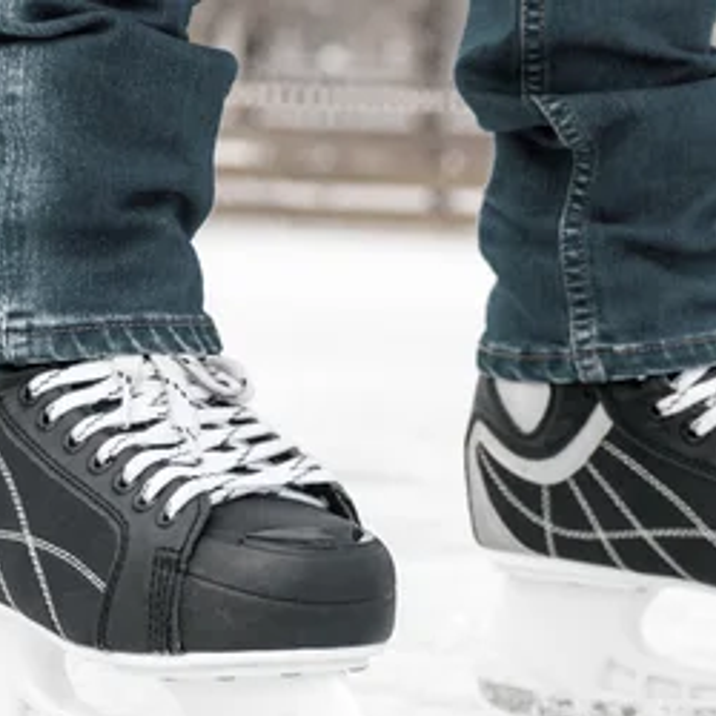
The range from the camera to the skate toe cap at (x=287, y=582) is 6 feet.
